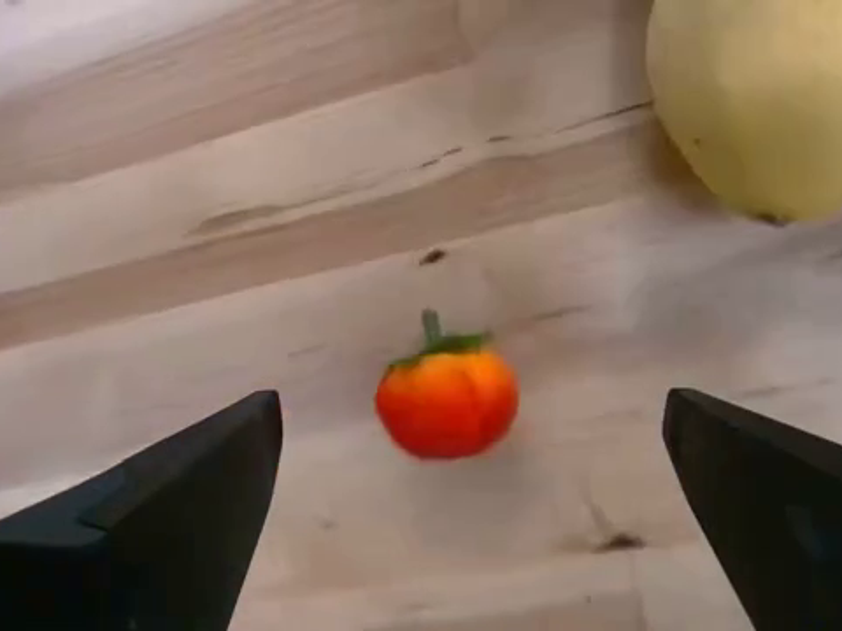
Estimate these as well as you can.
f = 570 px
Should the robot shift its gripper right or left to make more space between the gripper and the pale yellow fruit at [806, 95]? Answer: left
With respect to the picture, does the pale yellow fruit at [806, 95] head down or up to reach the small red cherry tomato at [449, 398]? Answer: down
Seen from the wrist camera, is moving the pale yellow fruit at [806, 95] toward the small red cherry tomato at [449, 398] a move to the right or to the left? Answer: left
